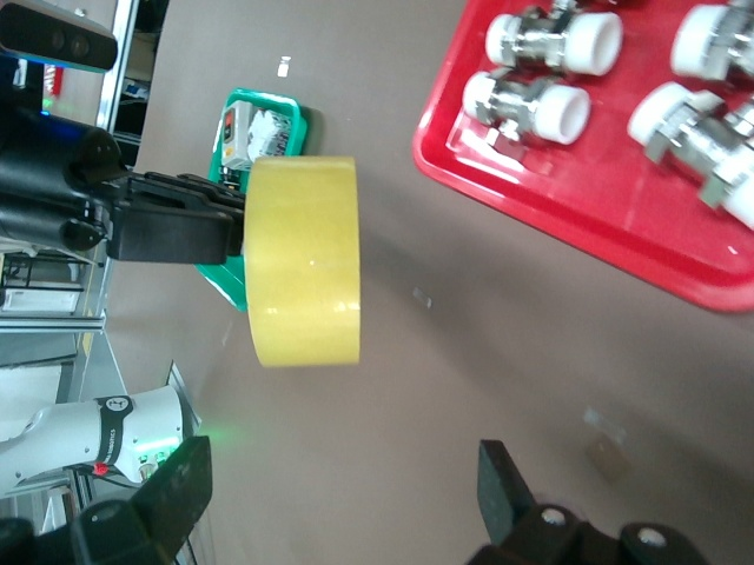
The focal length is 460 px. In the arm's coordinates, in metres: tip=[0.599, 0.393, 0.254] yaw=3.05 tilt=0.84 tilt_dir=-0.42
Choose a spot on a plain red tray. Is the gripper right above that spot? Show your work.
Plain red tray: at (593, 193)
Going straight down, the gripper lands at: (613, 389)
Error right in the image ≈ -0.004 m
Error up in the image ≈ 0.153 m
Image right, in the arm's axes = (cos(yaw), sin(yaw)) = (cos(3.05), sin(3.05)) = (-0.996, 0.091)
Image up, in the arm's axes = (-sin(yaw), cos(yaw)) = (-0.091, -0.996)
Move = error right × image right + error up × image up = -0.004 × (-0.996, 0.091) + 0.153 × (-0.091, -0.996) = (-0.010, -0.153) m
Target = tip + move = (0.599, 0.393) + (-0.010, -0.153) = (0.589, 0.240) m
Length of the move = √((-0.010)² + (-0.153)²) = 0.153 m
Lined up (within 0.02 m)? 0.153 ≥ 0.02, so no
